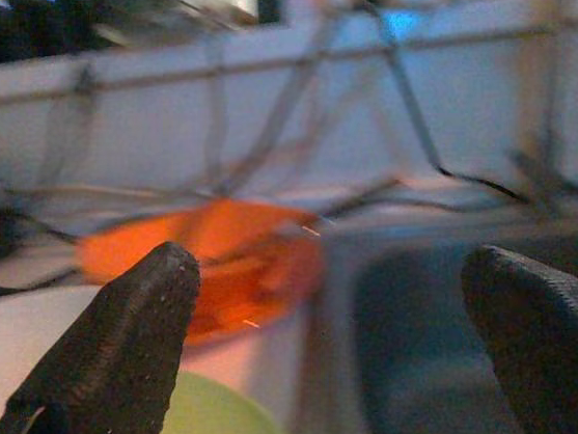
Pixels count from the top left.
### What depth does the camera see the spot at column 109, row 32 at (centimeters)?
Around 45.9 centimeters

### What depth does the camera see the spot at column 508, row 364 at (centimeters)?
Around 8.0 centimeters

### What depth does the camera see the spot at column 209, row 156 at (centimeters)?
Around 52.5 centimeters

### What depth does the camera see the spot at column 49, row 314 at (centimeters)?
Around 23.5 centimeters

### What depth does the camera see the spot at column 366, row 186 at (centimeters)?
Around 52.7 centimeters

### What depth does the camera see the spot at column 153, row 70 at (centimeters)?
Around 49.8 centimeters

